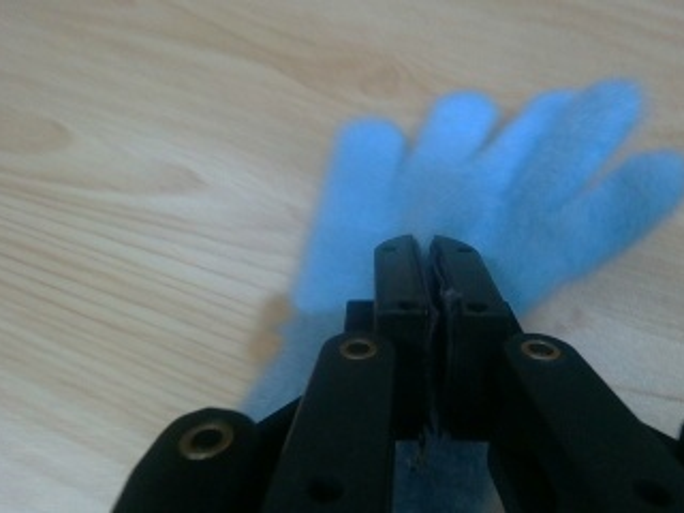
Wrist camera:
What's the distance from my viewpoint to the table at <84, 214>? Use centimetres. 14.2 centimetres
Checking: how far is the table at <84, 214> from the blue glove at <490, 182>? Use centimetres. 11.7 centimetres
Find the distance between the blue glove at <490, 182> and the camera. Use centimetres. 11.9 centimetres
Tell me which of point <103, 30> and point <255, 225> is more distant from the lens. Point <103, 30>
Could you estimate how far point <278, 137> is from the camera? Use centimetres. 15.0 centimetres
